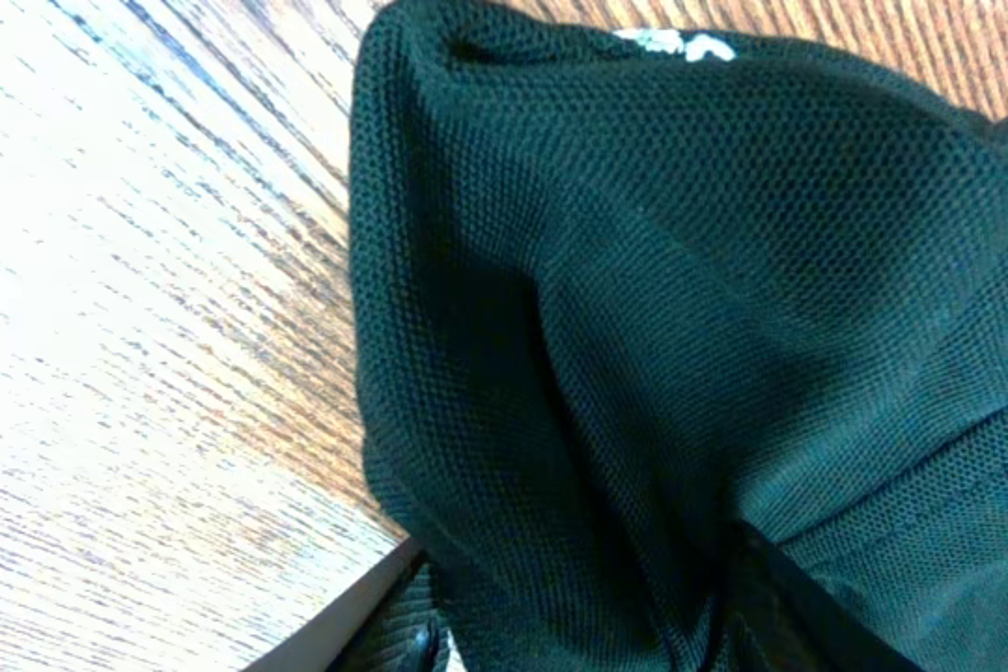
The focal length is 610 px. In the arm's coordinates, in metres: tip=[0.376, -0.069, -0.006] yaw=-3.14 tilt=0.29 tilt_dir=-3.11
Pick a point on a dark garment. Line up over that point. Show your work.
Dark garment: pixel (779, 299)
Going straight down, the gripper lands at: (585, 551)
Gap right in the picture ≈ 0.022 m
Gap up in the picture ≈ 0.044 m
Picture right, in the arm's axes = (cos(yaw), sin(yaw)) = (cos(-3.14), sin(-3.14)) = (-1.000, -0.002)
Picture up, in the arm's axes = (-sin(yaw), cos(yaw)) = (0.002, -1.000)
Move = gap right × picture right + gap up × picture up = 0.022 × (-1.000, -0.002) + 0.044 × (0.002, -1.000) = (-0.022, -0.044) m
New position = tip + move = (0.376, -0.069) + (-0.022, -0.044) = (0.354, -0.113) m
Distance to move = √((-0.022)² + (-0.044)²) = 0.049 m
Lined up to begin with (within 0.02 m)? 0.049 ≥ 0.02, so no
